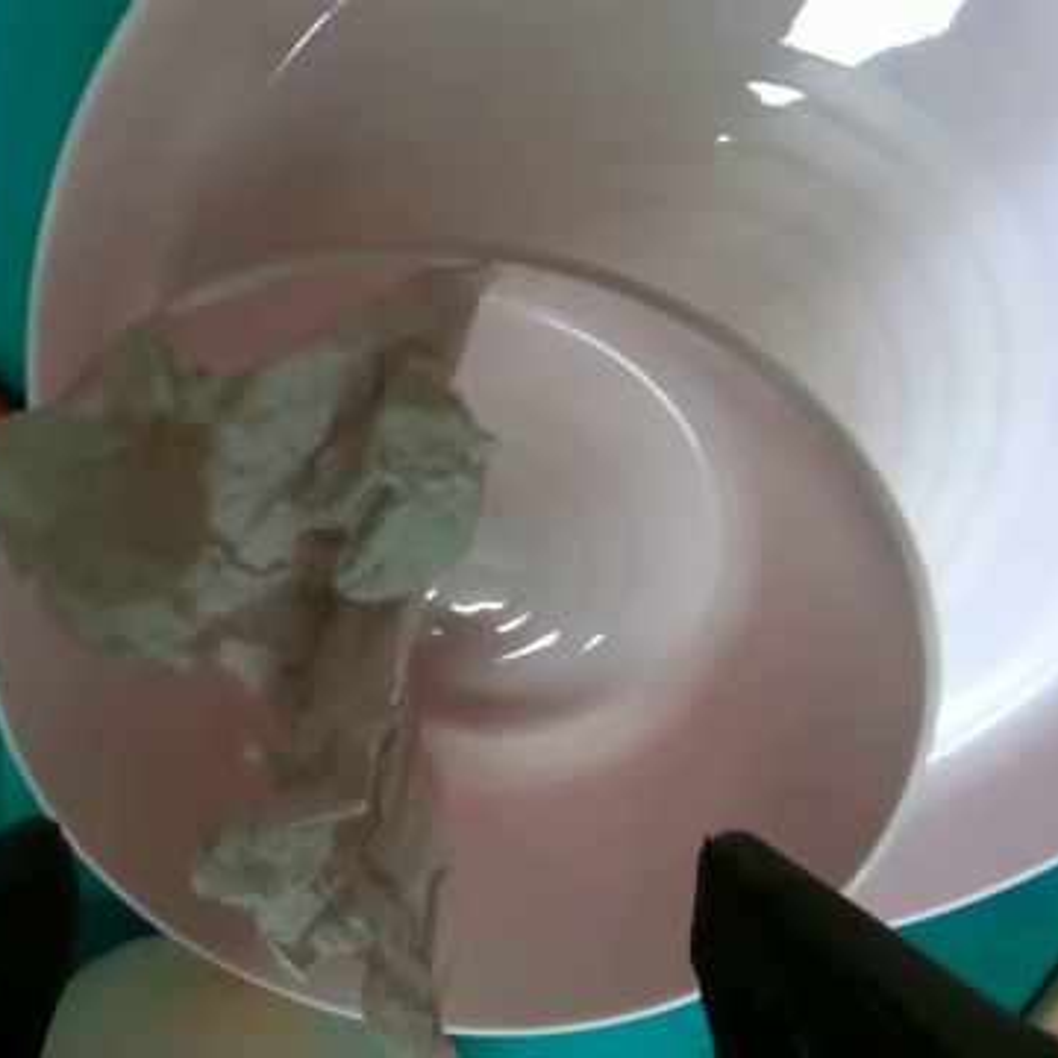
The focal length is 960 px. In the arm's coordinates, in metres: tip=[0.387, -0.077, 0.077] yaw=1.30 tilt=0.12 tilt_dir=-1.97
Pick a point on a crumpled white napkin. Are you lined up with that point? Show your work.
Crumpled white napkin: at (254, 530)
Where the gripper would land: (422, 624)
Error right in the picture ≈ -0.019 m
Error up in the picture ≈ 0.022 m
Picture right, in the arm's axes = (cos(yaw), sin(yaw)) = (cos(1.30), sin(1.30)) = (0.267, 0.964)
Picture up, in the arm's axes = (-sin(yaw), cos(yaw)) = (-0.964, 0.267)
Move = error right * picture right + error up * picture up = -0.019 * (0.267, 0.964) + 0.022 * (-0.964, 0.267) = (-0.026, -0.012) m
Target = tip + move = (0.387, -0.077) + (-0.026, -0.012) = (0.361, -0.089) m
Distance to move = sqrt((-0.026)^2 + (-0.012)^2) = 0.029 m
Lined up (within 0.02 m)? 0.029 >= 0.02, so no
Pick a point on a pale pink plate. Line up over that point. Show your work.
Pale pink plate: at (1033, 442)
Where the gripper would land: (422, 624)
Error right in the picture ≈ 0.089 m
Error up in the picture ≈ 0.025 m
Picture right, in the arm's axes = (cos(yaw), sin(yaw)) = (cos(1.30), sin(1.30)) = (0.267, 0.964)
Picture up, in the arm's axes = (-sin(yaw), cos(yaw)) = (-0.964, 0.267)
Move = error right * picture right + error up * picture up = 0.089 * (0.267, 0.964) + 0.025 * (-0.964, 0.267) = (0.000, 0.092) m
Target = tip + move = (0.387, -0.077) + (0.000, 0.092) = (0.387, 0.015) m
Distance to move = sqrt(0.000^2 + 0.092^2) = 0.092 m
Lined up already (within 0.02 m)? 0.092 >= 0.02, so no
